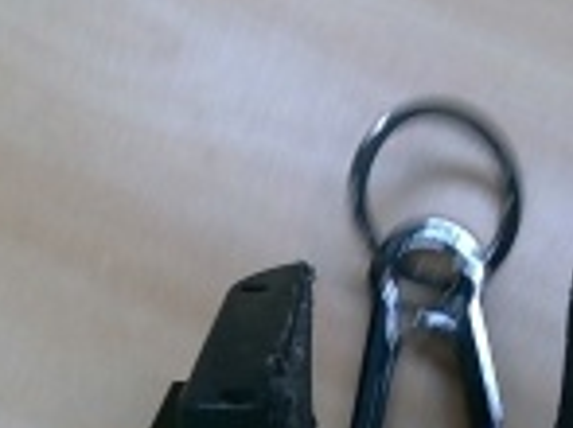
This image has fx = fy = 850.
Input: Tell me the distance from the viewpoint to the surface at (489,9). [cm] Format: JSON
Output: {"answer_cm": 15.1}
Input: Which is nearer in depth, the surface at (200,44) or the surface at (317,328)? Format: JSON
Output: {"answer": "surface at (317,328)"}
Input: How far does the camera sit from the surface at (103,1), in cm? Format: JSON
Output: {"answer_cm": 16.0}
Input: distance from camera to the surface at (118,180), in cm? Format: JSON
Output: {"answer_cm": 14.6}
